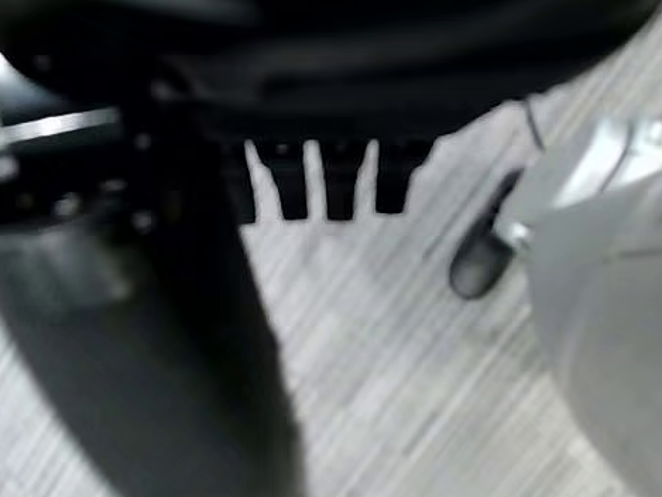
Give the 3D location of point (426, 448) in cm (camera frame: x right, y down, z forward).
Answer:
(14.2, 29.4, 64.6)

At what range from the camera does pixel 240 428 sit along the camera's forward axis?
71 mm

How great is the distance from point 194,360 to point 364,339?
600mm

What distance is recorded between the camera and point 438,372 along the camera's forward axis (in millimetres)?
625

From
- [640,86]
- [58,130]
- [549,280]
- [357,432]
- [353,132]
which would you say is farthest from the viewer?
[357,432]

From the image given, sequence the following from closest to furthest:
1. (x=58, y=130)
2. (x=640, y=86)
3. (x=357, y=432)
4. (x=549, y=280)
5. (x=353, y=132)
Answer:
(x=58, y=130) < (x=353, y=132) < (x=549, y=280) < (x=640, y=86) < (x=357, y=432)

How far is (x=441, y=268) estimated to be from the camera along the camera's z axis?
60.4 cm

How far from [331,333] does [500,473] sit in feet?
1.012

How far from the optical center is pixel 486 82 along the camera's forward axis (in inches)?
2.35

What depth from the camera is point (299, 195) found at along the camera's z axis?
154 mm

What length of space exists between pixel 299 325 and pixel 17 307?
0.626 meters

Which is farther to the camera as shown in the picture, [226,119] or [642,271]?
[642,271]

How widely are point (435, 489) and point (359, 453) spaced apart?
12.1 cm

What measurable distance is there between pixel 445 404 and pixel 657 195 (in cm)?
54.1

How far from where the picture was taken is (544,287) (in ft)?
0.662

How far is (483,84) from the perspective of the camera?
60mm

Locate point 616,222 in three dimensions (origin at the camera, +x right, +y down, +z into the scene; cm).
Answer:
(11.1, -1.0, 16.6)

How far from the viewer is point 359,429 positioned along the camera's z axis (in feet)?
2.197

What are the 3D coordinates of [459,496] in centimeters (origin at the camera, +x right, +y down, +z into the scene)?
(18.8, 36.2, 64.4)

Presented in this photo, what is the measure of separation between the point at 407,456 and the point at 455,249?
0.323 m

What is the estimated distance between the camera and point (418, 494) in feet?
2.166

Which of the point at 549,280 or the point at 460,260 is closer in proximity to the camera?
the point at 549,280

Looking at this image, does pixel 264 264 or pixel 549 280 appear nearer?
pixel 549 280
